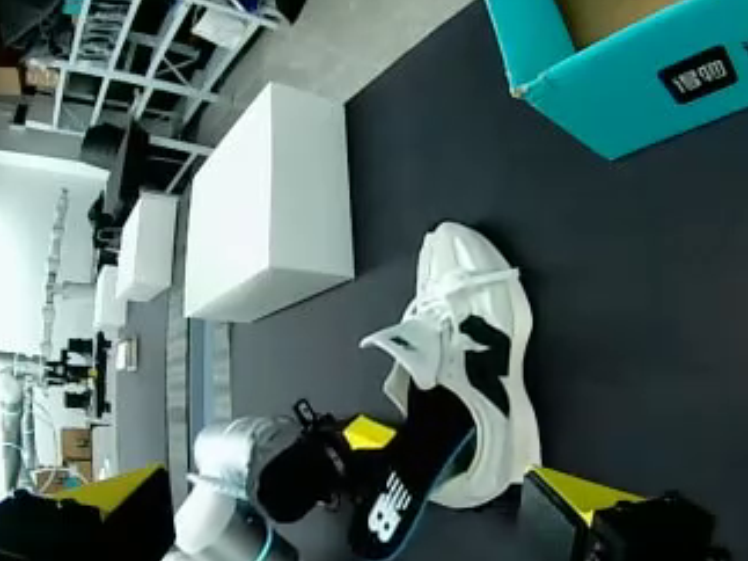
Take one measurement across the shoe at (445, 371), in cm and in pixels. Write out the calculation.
True span ≈ 14.7 cm
Edge pixels: (390, 397), (529, 333)
Span in pixels = √((529 - 390)² + (397 - 333)²) = 153 px
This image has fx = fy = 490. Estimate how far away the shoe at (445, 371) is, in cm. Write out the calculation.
Distance = focal length · true span / span in pixels = 490 · 14.7 / 153 = 47.1 cm
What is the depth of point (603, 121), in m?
0.329
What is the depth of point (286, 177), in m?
0.667
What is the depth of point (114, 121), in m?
4.205
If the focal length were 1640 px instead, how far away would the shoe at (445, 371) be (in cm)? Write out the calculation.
Distance = focal length · true span / span in pixels = 1640 · 14.7 / 153 = 157.6 cm
